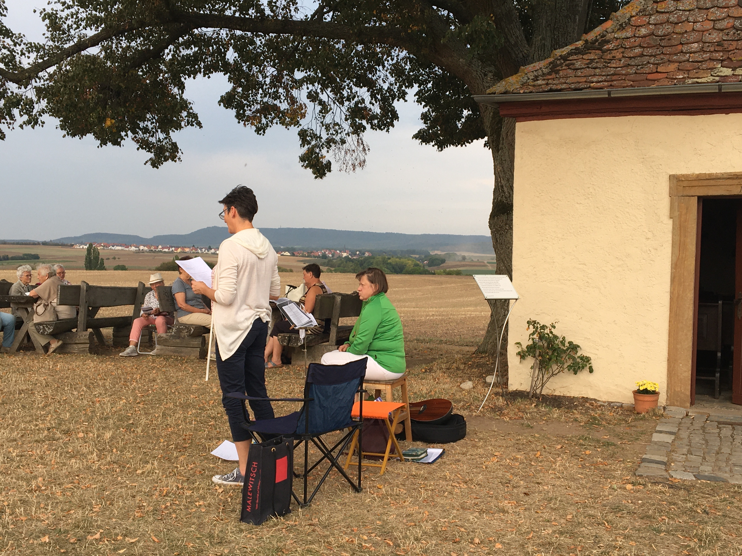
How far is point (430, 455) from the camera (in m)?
5.922
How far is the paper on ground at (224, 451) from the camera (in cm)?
585.9
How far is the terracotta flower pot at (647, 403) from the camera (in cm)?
750.4
